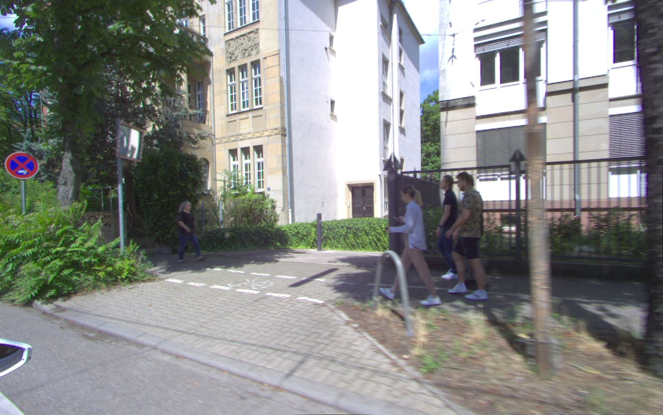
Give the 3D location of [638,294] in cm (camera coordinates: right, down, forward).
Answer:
(448, 113, 496)

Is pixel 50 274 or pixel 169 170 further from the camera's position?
pixel 169 170

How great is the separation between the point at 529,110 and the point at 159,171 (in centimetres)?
1027

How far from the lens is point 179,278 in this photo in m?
7.33

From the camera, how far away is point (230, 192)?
16.3 m

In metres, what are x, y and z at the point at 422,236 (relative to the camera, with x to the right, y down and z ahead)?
(1.26, 0.30, 4.71)

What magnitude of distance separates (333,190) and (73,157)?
572 inches

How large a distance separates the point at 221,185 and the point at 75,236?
11363mm

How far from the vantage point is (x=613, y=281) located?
18.6 ft

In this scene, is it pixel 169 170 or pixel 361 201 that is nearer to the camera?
pixel 169 170

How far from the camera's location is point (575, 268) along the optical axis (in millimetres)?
5934

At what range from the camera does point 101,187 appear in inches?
594

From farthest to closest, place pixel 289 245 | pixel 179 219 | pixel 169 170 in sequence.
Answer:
1. pixel 289 245
2. pixel 169 170
3. pixel 179 219

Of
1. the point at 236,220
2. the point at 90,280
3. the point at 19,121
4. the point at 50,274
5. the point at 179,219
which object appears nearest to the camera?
the point at 50,274

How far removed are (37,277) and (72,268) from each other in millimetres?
539

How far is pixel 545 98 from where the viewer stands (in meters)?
2.55

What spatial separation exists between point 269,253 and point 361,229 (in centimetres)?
543

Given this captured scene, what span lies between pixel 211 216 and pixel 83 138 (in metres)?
10.6

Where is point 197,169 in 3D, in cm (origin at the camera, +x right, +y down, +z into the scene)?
(-434, -137, 1093)

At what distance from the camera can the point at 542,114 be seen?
2550 millimetres

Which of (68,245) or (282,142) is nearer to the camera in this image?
(68,245)

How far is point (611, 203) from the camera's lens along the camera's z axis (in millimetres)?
10289

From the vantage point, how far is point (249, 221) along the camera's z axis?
1595cm
